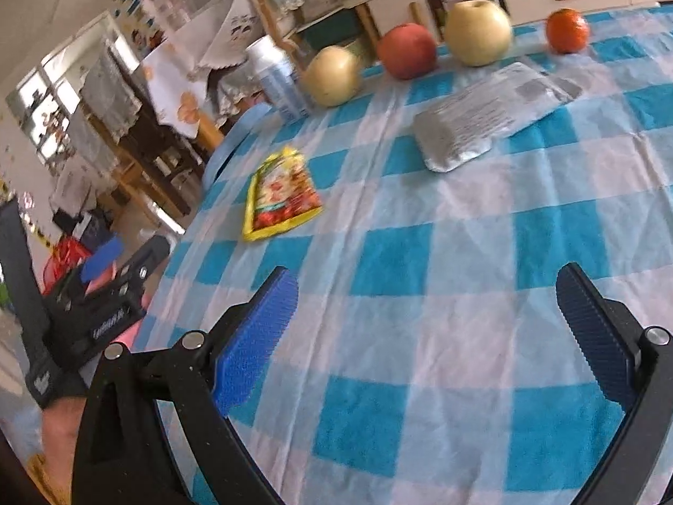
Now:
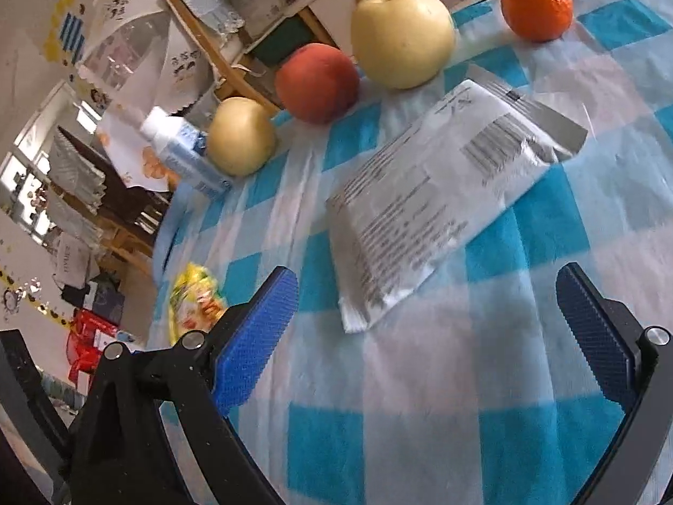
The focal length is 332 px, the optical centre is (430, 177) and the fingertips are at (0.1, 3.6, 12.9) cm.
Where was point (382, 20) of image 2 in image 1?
[470, 17]
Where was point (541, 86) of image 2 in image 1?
[561, 73]
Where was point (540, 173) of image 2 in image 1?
[555, 105]
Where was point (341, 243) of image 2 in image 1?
[430, 135]
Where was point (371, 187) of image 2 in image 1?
[456, 104]
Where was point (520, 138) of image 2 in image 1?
[546, 86]
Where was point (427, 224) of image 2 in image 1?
[494, 117]
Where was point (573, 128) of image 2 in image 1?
[575, 88]
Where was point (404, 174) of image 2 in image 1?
[480, 97]
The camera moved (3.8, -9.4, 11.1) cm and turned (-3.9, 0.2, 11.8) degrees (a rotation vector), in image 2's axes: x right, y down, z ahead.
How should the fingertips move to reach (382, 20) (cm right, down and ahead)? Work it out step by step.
In image 1: (470, 17)
Lens distortion: too large to triangulate
Estimated depth ~ 21.0 cm
Right of the camera ~ -3.3 cm
Down from the camera ~ -10.9 cm
Offset = (right, down, depth) - fingertips = (-3.3, -10.9, 21.0) - (0.1, 3.6, 12.9) = (-3.4, -14.5, 8.1) cm
Would closing now pinch that exact spot? no
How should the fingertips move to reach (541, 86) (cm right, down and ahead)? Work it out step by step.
In image 1: (561, 73)
Lens distortion: too large to triangulate
Estimated depth ~ 18.7 cm
Right of the camera ~ 6.7 cm
Down from the camera ~ -5.5 cm
Offset = (right, down, depth) - fingertips = (6.7, -5.5, 18.7) - (0.1, 3.6, 12.9) = (6.6, -9.1, 5.8) cm
Would closing now pinch that exact spot? no
